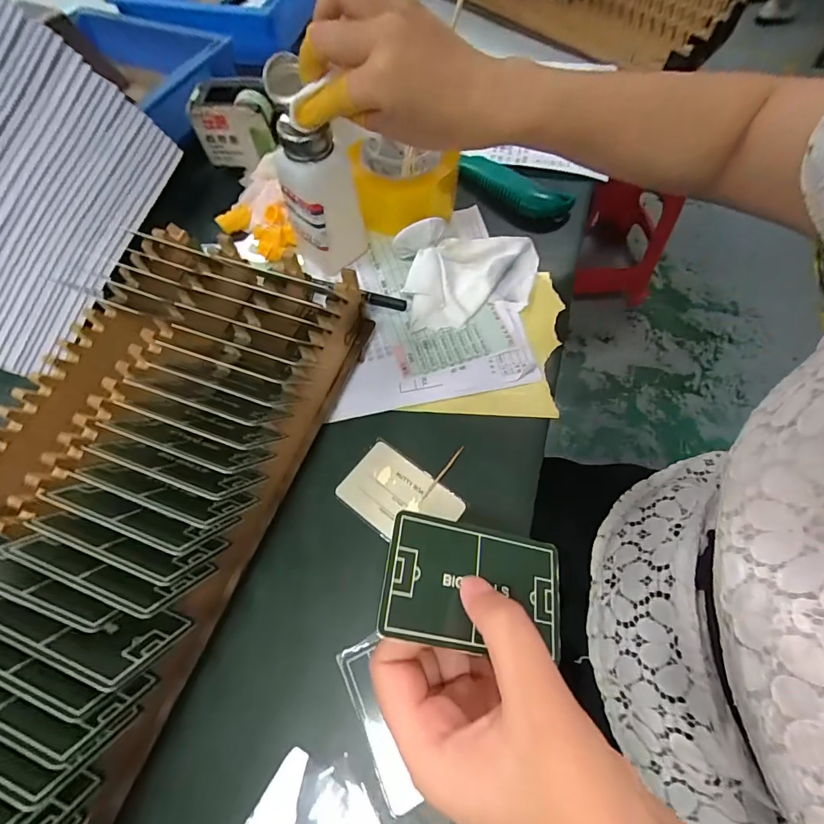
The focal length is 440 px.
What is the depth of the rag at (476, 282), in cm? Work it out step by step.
Endpoints: (402, 289), (535, 280)
Actual size ≈ 12.3 cm
Size in pixels = sqrt((535 - 402)^2 + (289 - 280)^2) = 133 px
Depth = focal length * actual size / size in pixels = 440 * 12.3 / 133 = 40.7 cm
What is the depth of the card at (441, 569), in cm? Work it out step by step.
Endpoints: (384, 572), (559, 605)
Actual size ≈ 8.1 cm
Size in pixels = sqrt((559 - 384)^2 + (605 - 572)^2) = 178 px
Depth = focal length * actual size / size in pixels = 440 * 8.1 / 178 = 20.0 cm
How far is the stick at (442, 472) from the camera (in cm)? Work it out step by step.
Endpoints: (463, 447), (419, 502)
Actual size ≈ 5.3 cm
Size in pixels = sqrt((463 - 419)^2 + (502 - 447)^2) = 70 px
Depth = focal length * actual size / size in pixels = 440 * 5.3 / 70 = 33.3 cm
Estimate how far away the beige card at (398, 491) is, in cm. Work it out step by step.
Endpoints: (373, 445), (458, 521)
Actual size ≈ 8.4 cm
Size in pixels = sqrt((458 - 373)^2 + (521 - 445)^2) = 114 px
Depth = focal length * actual size / size in pixels = 440 * 8.4 / 114 = 32.4 cm
